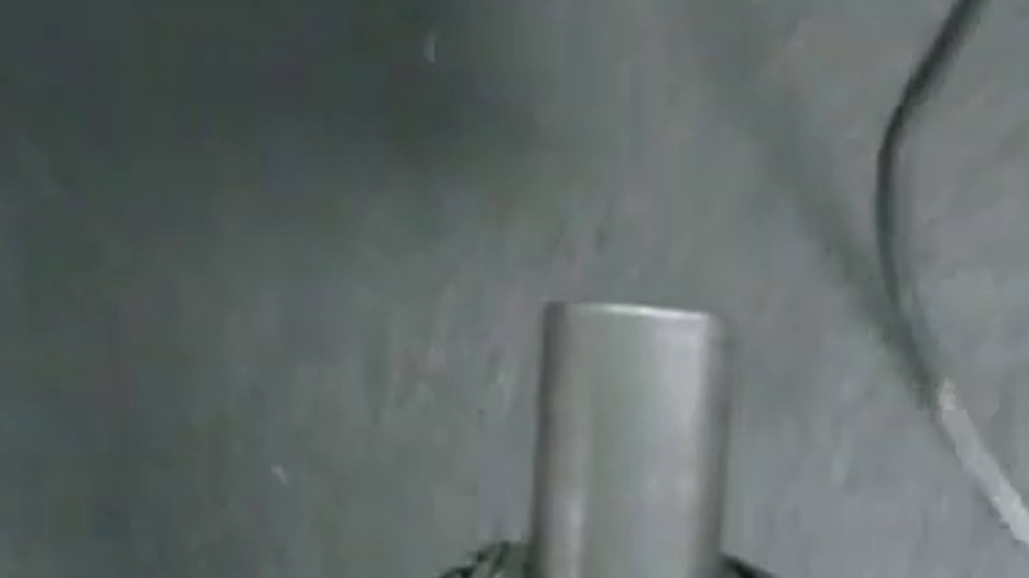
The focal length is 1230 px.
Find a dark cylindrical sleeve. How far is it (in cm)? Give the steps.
Position in the image: (628, 478)
Edges: (533, 493), (723, 504)
Apparent size = sqrt((723 - 533)^2 + (504 - 493)^2) = 190 px
True size: about 1.9 cm
Depth = focal length * true size / apparent size = 1230 * 1.9 / 190 = 12.3 cm
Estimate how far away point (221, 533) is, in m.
0.217
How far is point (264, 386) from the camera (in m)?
0.211
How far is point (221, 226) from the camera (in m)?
0.207
